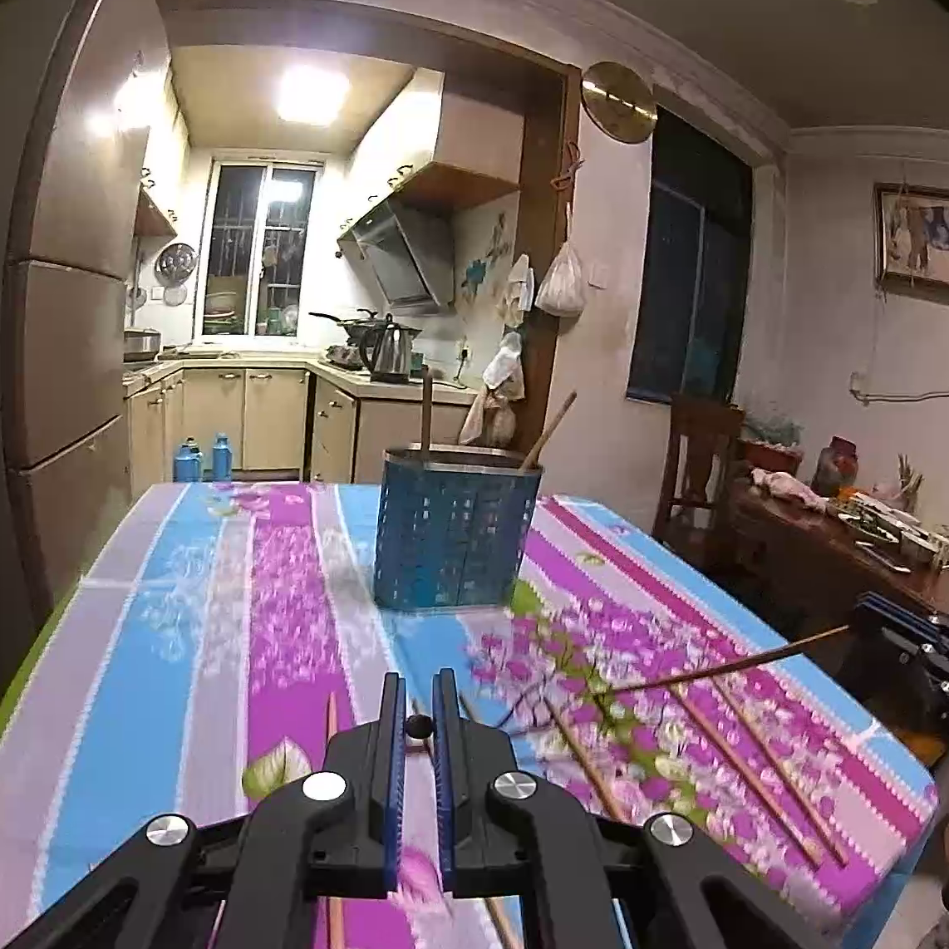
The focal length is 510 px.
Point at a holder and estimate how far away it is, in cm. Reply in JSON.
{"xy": [454, 533], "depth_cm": 46.2}
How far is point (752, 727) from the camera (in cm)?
35.8
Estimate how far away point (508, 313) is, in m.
1.66
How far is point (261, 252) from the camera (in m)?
3.09
